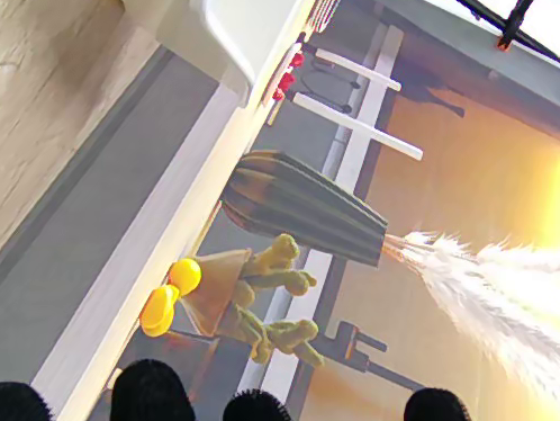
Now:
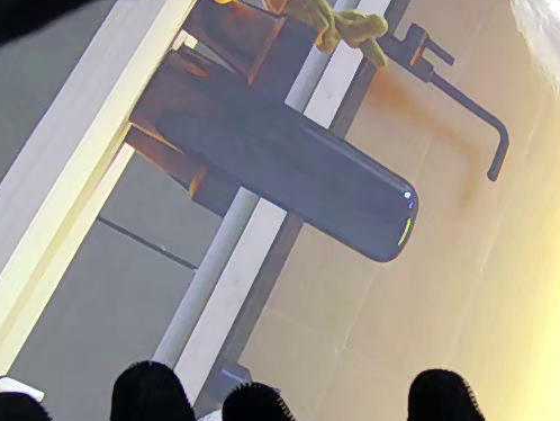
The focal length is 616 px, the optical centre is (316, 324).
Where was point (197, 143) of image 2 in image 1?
out of view
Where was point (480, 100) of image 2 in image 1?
[419, 378]
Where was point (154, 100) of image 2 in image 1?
out of view
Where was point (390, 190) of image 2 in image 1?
out of view
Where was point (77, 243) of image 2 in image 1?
out of view
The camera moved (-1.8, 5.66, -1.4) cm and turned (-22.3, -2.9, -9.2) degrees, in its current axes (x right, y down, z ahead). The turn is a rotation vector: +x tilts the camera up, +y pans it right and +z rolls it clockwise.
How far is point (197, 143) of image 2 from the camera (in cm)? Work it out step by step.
Match in image 1: out of view, so can't triangulate
Depth by eye ≈ 50.5 cm
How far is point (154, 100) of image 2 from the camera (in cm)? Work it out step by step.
Match in image 1: out of view, so can't triangulate
Depth by eye ≈ 49.8 cm
